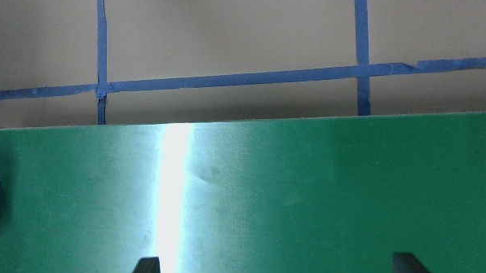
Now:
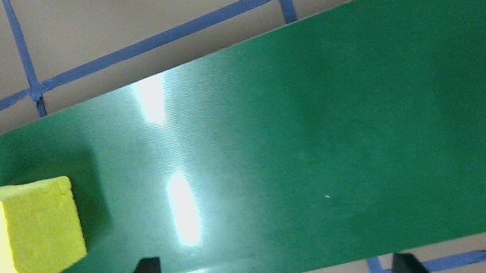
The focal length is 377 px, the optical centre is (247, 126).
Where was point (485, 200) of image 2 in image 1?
out of view
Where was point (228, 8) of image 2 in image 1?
[307, 72]
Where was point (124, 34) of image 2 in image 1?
[202, 64]
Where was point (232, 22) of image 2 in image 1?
[307, 86]
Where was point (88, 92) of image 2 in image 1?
[151, 106]
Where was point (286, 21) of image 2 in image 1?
[357, 103]
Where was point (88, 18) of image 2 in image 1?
[173, 39]
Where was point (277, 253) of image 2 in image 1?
out of view
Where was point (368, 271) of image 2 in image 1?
out of view
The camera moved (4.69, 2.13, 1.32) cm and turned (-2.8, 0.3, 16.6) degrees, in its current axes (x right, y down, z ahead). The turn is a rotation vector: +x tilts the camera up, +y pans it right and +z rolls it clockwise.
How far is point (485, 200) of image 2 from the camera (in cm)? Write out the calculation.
In image 1: out of view, so can't triangulate
Depth by eye ≈ 21.0 cm
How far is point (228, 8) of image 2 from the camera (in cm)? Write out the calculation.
In image 1: (307, 72)
Lens distortion: small
Without the rotation = (307, 72) rotated by (2.8, -0.3, -16.6) degrees = (285, 39)
Disparity in x = 285 − 228 = 57 px
Pixels from centre = 285 − 247 = 38 px
Depth = (focal length × move right − pixels from centre × move ahead) ÷ disparity = (377 × 4.69 − 38 × 1.32) ÷ 57 = (1768.13 − 50.16) ÷ 57 = 1717.97 ÷ 57 = 30.1 cm
